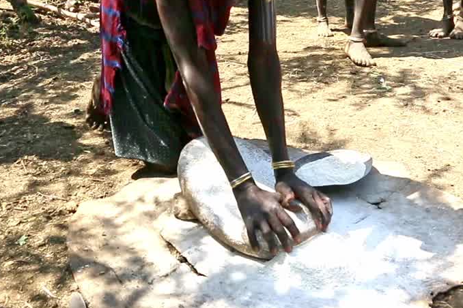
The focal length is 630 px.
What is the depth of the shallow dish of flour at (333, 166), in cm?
218.2
